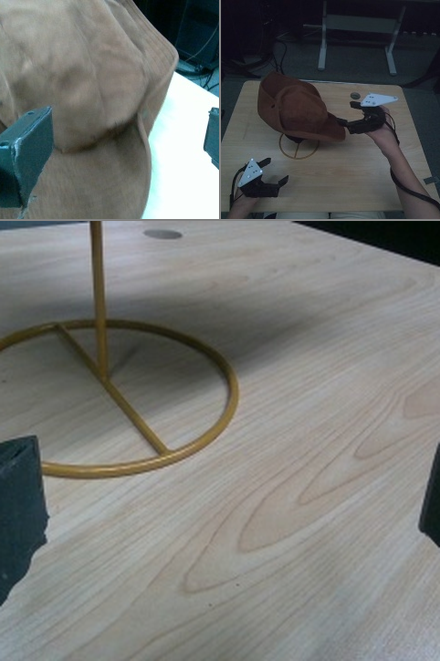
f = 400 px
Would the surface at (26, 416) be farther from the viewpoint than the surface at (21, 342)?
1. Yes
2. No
2.

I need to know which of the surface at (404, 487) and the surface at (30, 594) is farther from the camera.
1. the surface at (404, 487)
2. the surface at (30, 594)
1.

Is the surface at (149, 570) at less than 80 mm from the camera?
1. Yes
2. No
2.

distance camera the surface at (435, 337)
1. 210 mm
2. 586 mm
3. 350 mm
3.

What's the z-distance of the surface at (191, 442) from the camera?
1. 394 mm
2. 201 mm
2.

